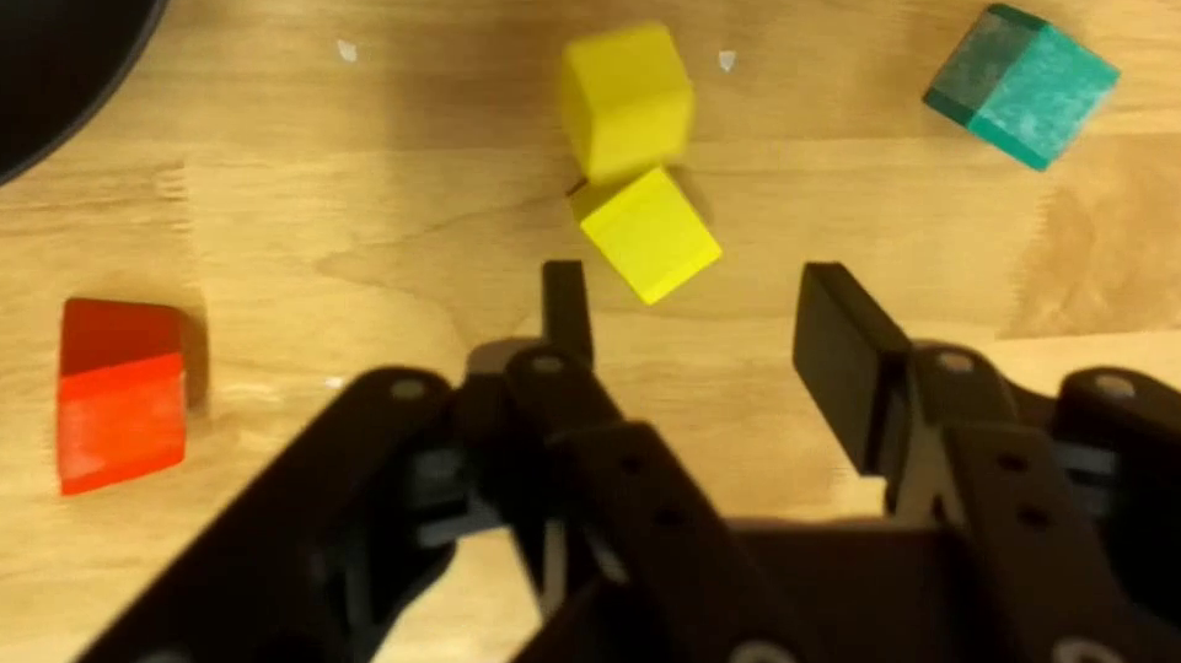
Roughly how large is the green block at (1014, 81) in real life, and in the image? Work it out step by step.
Actual size ≈ 4.0 cm
Opposite edges: (960, 45), (1082, 126)
Apparent size = √((1082 - 960)² + (126 - 45)²) = 146 px
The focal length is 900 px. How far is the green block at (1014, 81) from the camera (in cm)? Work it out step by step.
Distance = focal length · actual size / apparent size = 900 · 4.0 / 146 = 24.7 cm
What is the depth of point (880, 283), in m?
0.304
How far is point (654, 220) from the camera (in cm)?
25.7
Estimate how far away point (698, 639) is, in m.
0.070
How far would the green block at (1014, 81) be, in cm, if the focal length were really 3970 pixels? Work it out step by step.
Distance = focal length · actual size / apparent size = 3970 · 4.0 / 146 = 108.8 cm
